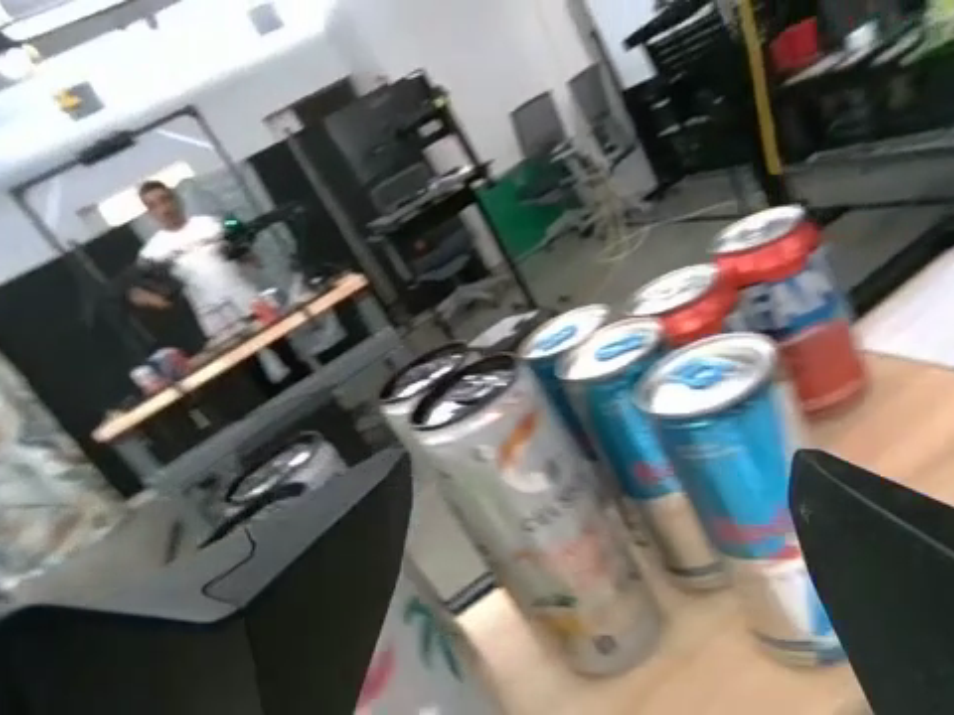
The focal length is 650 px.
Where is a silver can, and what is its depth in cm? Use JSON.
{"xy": [603, 368], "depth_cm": 28.7}
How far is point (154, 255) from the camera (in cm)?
317.7
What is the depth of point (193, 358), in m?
2.988
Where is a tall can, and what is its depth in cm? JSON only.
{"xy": [714, 398], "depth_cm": 21.6}
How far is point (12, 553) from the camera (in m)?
3.730
